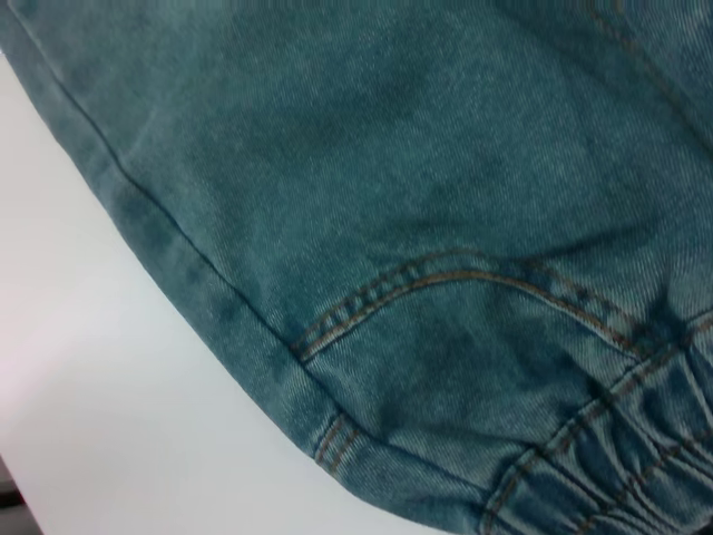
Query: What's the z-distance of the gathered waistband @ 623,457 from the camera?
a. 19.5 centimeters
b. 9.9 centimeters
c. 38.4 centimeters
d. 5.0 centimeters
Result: a
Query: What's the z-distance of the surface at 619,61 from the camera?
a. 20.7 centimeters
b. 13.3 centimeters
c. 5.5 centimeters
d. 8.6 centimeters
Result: a
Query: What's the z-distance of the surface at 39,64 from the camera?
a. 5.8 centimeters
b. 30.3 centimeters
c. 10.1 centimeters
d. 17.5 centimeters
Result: b
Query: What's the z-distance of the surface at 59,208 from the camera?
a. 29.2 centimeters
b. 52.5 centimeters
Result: a
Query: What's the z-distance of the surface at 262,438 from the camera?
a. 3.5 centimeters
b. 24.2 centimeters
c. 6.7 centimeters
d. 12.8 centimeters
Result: b
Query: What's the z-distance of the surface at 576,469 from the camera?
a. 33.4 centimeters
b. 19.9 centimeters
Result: b
